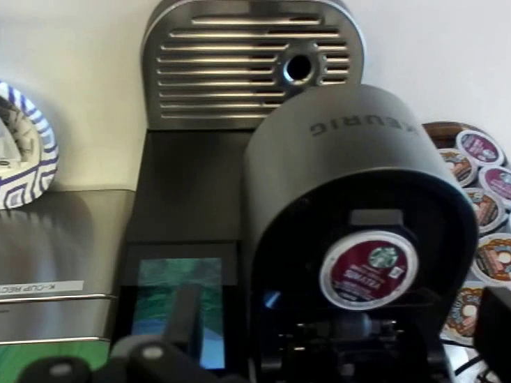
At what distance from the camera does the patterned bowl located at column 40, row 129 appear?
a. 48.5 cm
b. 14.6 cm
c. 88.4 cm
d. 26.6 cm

a. 48.5 cm

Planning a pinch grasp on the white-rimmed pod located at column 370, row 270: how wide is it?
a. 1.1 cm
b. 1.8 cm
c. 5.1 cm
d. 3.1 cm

c. 5.1 cm

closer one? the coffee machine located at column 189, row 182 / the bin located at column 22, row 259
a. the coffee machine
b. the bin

a. the coffee machine

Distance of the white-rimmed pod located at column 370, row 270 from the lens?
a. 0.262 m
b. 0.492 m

a. 0.262 m

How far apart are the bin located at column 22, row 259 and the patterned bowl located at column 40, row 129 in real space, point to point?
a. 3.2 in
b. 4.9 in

b. 4.9 in

